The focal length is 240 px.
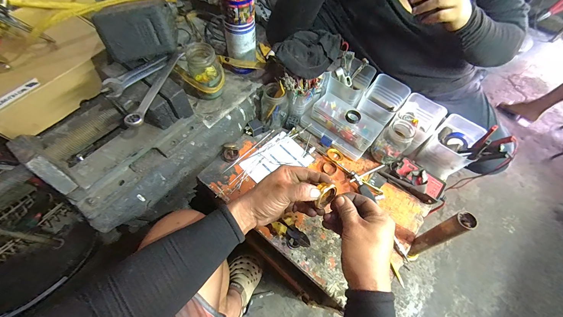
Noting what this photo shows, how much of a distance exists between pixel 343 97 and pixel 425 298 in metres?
0.802

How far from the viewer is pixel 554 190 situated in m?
1.139

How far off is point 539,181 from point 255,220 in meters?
1.490

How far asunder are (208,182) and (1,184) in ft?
1.009

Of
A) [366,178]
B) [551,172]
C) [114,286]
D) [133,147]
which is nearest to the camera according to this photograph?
[114,286]

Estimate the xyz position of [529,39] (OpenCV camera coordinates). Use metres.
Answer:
(1.663, -0.800, 1.602)

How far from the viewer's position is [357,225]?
1.112 feet

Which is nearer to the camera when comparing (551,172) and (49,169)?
(49,169)

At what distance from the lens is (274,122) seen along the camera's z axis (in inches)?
23.26

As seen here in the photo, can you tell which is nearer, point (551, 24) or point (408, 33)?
point (408, 33)

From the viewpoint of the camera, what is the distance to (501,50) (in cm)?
56.3

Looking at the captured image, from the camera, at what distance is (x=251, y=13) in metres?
0.468

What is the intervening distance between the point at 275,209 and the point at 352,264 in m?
0.132

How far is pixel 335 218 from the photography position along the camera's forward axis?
15.51 inches

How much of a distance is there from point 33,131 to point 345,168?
64.4 centimetres

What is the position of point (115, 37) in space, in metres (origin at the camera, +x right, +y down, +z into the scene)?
(-0.267, -0.194, 0.384)

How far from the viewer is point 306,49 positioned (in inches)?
19.96

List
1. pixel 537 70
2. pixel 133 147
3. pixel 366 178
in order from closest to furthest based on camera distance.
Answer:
pixel 133 147 < pixel 366 178 < pixel 537 70

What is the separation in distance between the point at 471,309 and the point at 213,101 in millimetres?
1128

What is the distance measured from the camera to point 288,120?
0.586 meters

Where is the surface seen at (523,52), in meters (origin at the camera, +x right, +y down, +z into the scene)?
(1.608, -0.708, 1.591)

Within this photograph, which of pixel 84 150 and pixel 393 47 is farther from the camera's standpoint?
pixel 393 47

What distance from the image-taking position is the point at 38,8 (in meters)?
0.514
